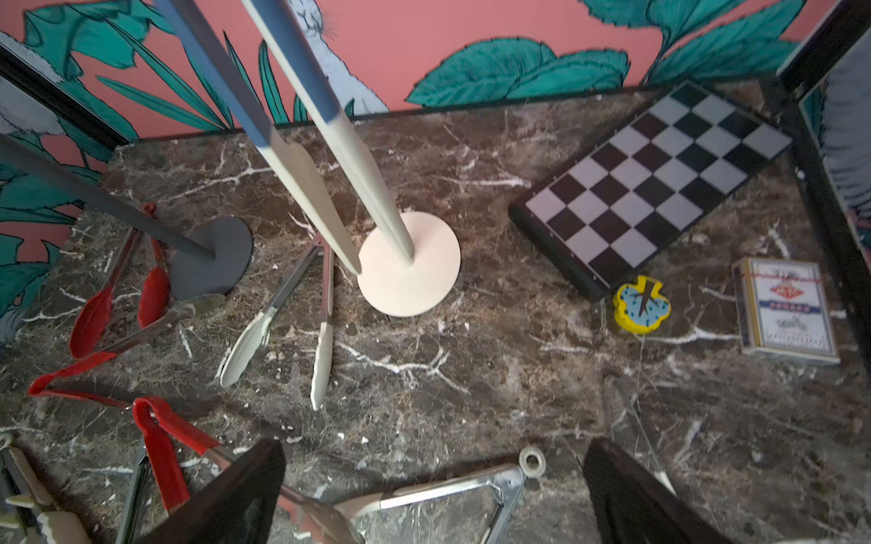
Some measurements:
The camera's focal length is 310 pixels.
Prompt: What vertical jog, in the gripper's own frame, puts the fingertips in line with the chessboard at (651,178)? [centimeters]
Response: up: 2.9 centimeters

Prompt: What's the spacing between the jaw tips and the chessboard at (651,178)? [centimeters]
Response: 38.7 centimeters

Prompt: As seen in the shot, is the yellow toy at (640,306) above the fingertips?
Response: yes

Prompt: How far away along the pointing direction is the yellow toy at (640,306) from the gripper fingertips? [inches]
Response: 8.2 inches

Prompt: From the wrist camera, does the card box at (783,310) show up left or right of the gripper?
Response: right

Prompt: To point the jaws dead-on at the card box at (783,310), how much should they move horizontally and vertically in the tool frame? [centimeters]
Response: right: 33.0 centimeters / down: 6.4 centimeters

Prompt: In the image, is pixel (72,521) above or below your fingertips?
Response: below

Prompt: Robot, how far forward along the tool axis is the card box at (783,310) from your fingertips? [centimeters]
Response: 18.5 centimeters

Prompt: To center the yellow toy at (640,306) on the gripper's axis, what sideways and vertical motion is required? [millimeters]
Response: right: 214 millimeters / down: 76 millimeters

